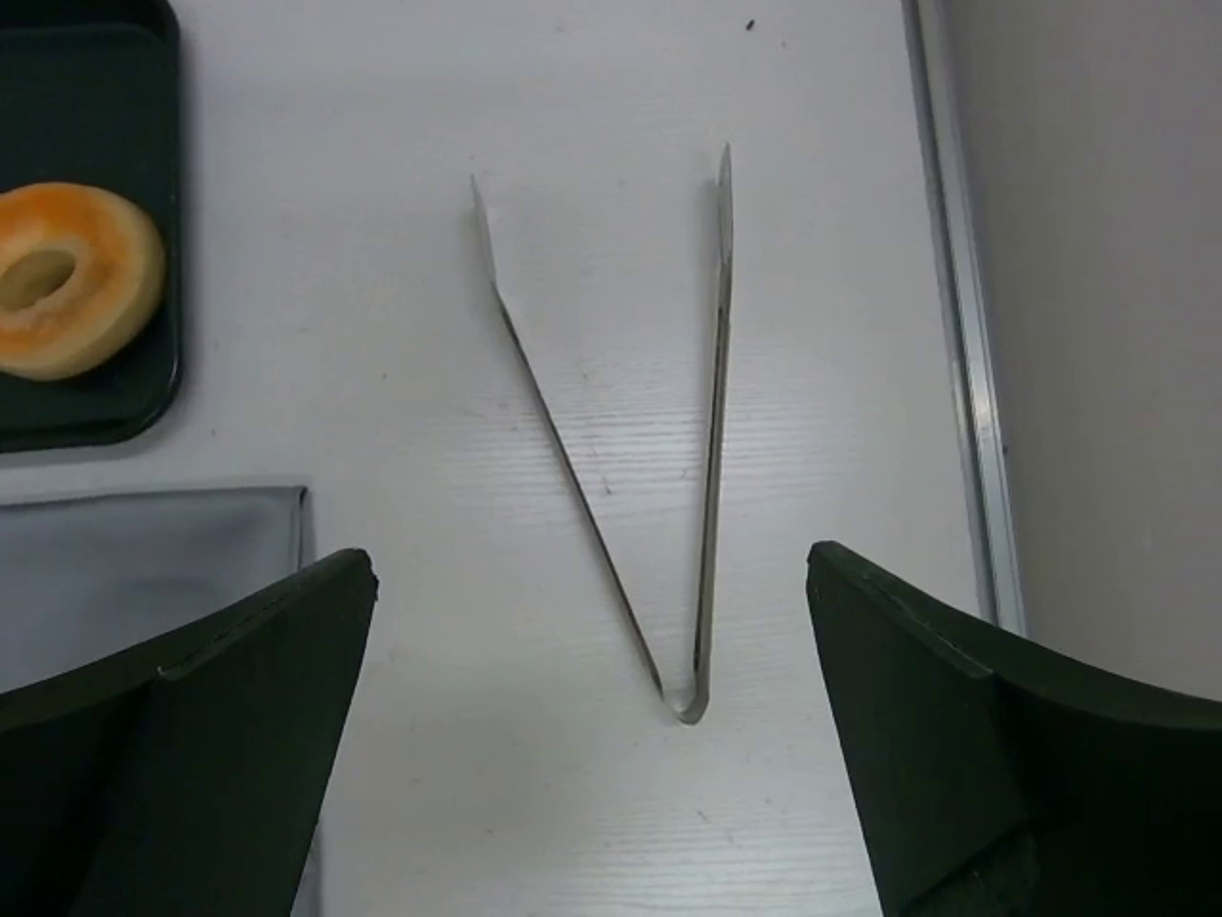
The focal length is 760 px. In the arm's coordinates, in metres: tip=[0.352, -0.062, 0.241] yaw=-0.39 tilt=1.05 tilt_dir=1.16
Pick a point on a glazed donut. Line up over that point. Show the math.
Glazed donut: pixel (83, 256)
Where the gripper would land: (593, 584)
Error right in the picture ≈ -0.226 m
Error up in the picture ≈ 0.144 m
Picture right, in the arm's axes = (cos(yaw), sin(yaw)) = (cos(-0.39), sin(-0.39)) = (0.925, -0.380)
Picture up, in the arm's axes = (-sin(yaw), cos(yaw)) = (0.380, 0.925)
Move = error right · picture right + error up · picture up = -0.226 · (0.925, -0.380) + 0.144 · (0.380, 0.925) = (-0.154, 0.219) m
Target = tip + move = (0.352, -0.062) + (-0.154, 0.219) = (0.198, 0.157) m
Length of the move = √((-0.154)² + 0.219²) = 0.268 m
Lined up to begin with (within 0.02 m)? 0.268 ≥ 0.02, so no
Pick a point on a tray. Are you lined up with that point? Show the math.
Tray: pixel (86, 65)
Where the gripper would land: (593, 584)
Error right in the picture ≈ -0.257 m
Error up in the picture ≈ 0.265 m
Picture right, in the arm's axes = (cos(yaw), sin(yaw)) = (cos(-0.39), sin(-0.39)) = (0.925, -0.380)
Picture up, in the arm's axes = (-sin(yaw), cos(yaw)) = (0.380, 0.925)
Move = error right · picture right + error up · picture up = -0.257 · (0.925, -0.380) + 0.265 · (0.380, 0.925) = (-0.137, 0.343) m
Target = tip + move = (0.352, -0.062) + (-0.137, 0.343) = (0.215, 0.281) m
Length of the move = √((-0.137)² + 0.343²) = 0.369 m
Lined up (within 0.02 m)? 0.369 ≥ 0.02, so no
